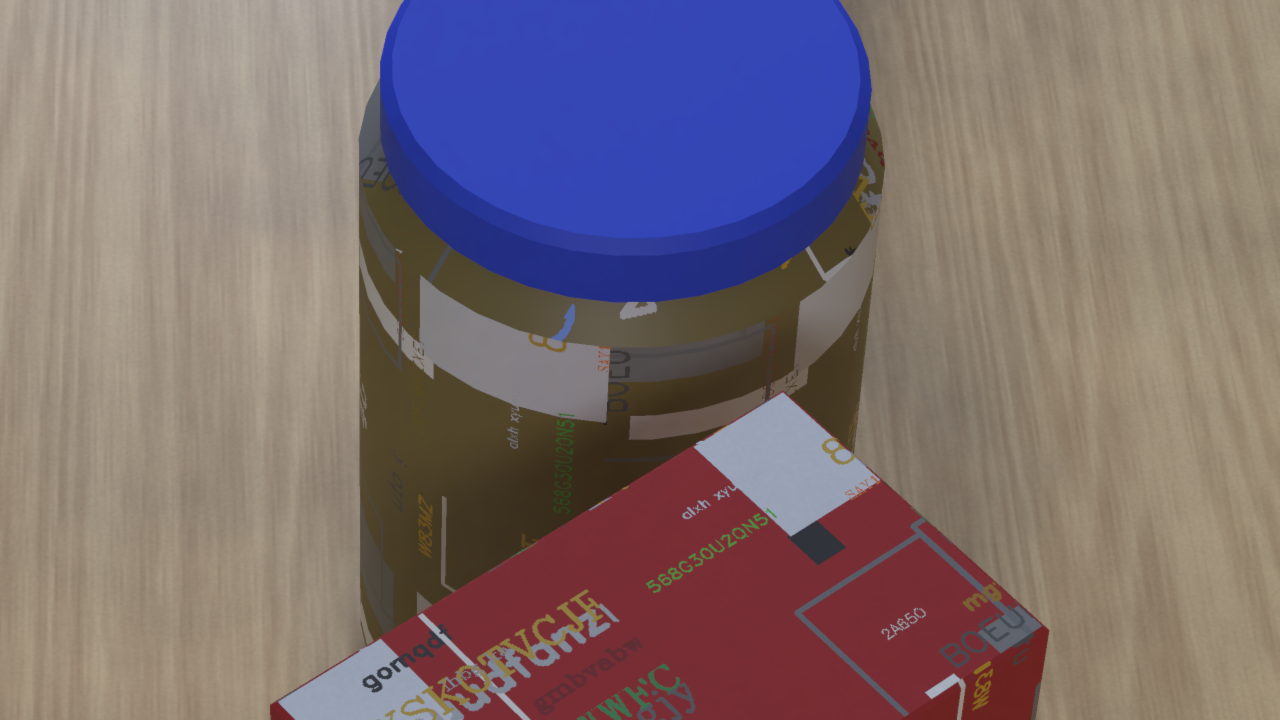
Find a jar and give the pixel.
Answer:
(595, 259)

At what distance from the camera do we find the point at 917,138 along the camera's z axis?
3.379ft

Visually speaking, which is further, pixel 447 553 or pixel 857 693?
pixel 447 553

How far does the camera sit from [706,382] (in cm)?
82.9

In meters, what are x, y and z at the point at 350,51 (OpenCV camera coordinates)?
(-0.059, -0.063, 1.040)

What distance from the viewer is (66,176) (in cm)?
101.3

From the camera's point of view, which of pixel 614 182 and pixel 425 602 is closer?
pixel 614 182

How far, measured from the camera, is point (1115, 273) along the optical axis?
1.007m

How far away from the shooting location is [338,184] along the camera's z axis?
39.95 inches

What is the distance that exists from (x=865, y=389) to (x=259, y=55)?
15.0 cm

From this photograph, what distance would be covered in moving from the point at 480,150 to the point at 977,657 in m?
0.142

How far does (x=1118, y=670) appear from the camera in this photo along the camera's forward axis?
940 millimetres

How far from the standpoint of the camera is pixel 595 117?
0.825 metres

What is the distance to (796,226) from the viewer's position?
0.819 m

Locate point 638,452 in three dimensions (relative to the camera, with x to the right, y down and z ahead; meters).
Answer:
(0.000, 0.015, 0.838)

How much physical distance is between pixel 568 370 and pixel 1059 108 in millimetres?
240

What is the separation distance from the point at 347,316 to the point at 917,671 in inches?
11.43

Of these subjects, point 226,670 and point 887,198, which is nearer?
point 226,670
